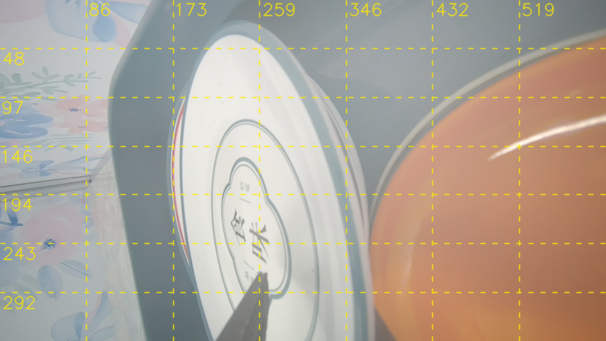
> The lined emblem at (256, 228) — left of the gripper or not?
yes
